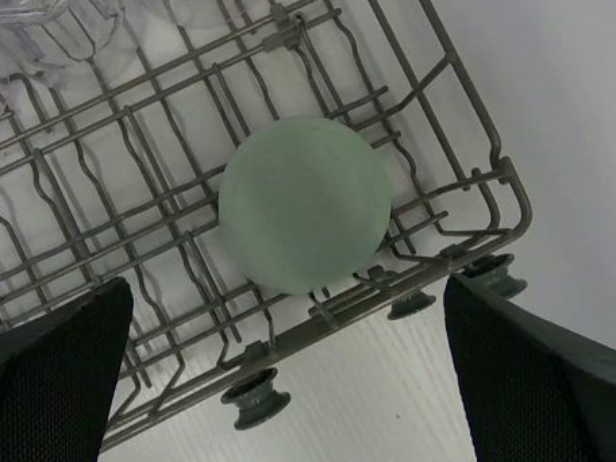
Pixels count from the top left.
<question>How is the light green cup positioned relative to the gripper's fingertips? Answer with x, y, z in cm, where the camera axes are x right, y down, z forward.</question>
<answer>[0.8, -2.7, 3.4]</answer>
